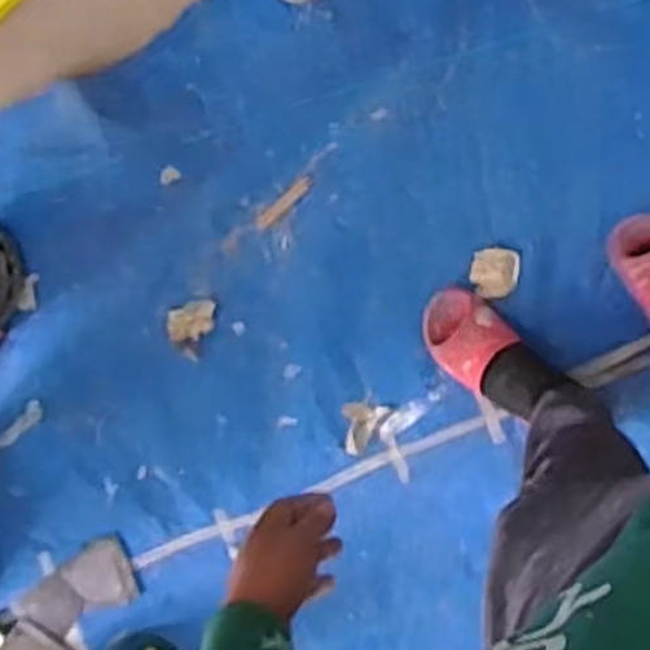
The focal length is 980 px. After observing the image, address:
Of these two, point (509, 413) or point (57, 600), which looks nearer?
point (509, 413)

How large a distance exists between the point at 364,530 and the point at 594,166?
68.9 cm

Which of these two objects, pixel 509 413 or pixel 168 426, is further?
pixel 168 426

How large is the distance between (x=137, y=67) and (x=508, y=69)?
1.913 feet

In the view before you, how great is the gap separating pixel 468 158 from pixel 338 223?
227 millimetres

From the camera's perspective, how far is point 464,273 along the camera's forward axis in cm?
150.8

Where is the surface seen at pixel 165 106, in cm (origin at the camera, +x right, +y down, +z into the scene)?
(-24.9, -34.6, 158.0)

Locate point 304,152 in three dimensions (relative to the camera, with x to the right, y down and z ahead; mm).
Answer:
(-29, -272, 1547)

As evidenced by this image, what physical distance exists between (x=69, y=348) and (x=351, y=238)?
0.504m

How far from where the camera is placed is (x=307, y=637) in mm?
1642

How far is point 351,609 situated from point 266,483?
0.807 feet

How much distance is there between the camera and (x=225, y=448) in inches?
65.53

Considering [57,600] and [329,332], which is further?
[57,600]

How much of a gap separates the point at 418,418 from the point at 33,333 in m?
0.653

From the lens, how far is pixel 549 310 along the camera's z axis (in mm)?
1507

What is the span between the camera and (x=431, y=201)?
4.954ft

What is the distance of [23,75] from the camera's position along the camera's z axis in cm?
164.6

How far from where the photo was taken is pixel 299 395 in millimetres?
1615

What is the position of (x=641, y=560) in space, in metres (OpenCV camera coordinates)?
(0.139, 0.103, 0.425)

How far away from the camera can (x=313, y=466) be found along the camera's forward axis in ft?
5.321

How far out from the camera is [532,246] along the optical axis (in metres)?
1.488
